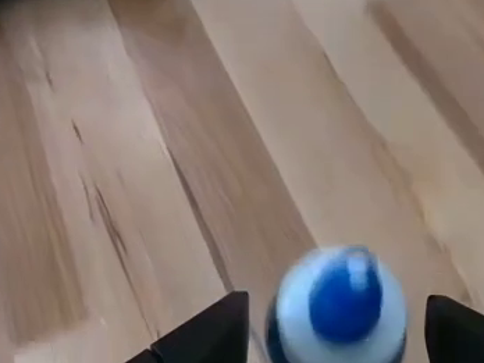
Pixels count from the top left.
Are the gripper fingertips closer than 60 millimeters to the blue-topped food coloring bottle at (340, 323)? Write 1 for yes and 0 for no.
1
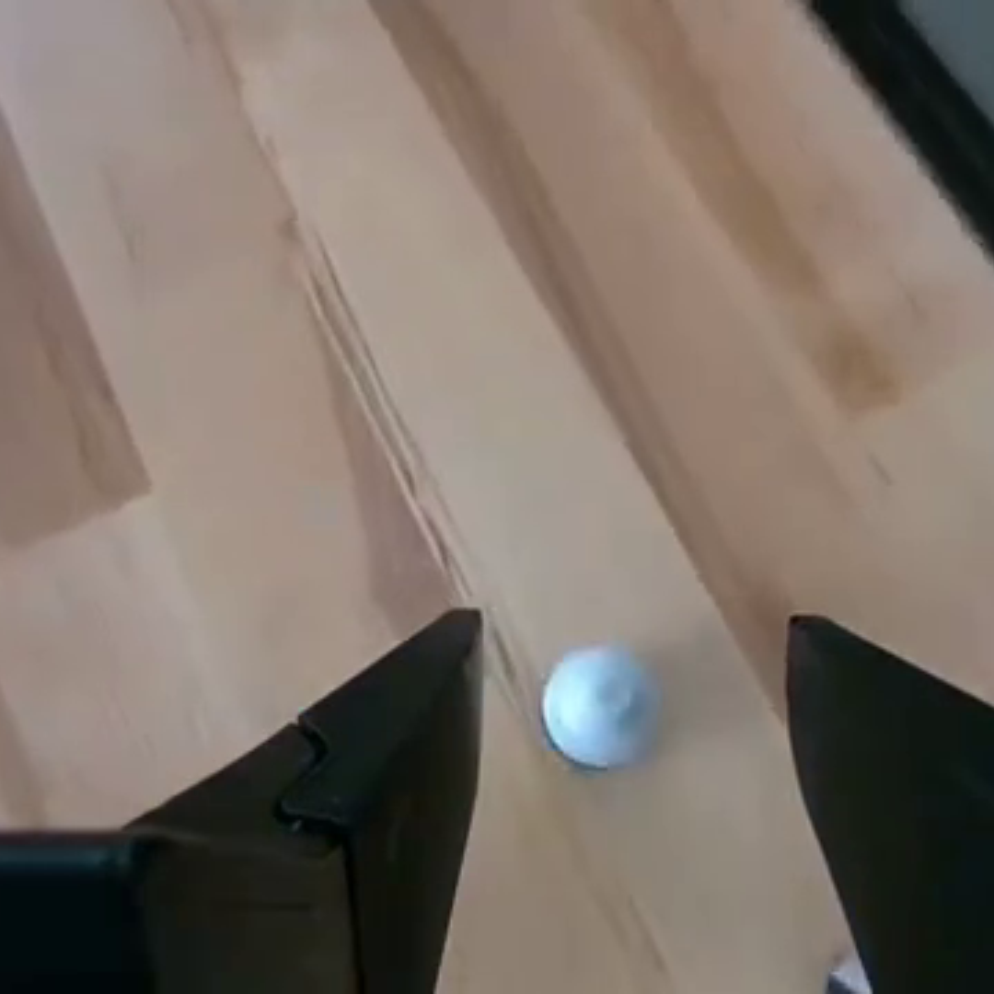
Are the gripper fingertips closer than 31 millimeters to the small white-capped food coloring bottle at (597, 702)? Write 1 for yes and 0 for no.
1
